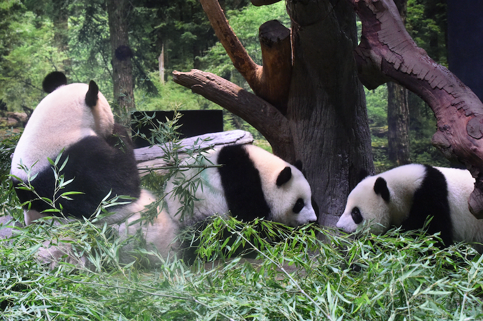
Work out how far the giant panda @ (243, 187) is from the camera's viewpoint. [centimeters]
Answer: 205.3
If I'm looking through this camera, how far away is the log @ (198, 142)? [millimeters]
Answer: 2728
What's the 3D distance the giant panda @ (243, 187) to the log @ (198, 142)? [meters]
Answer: 0.768
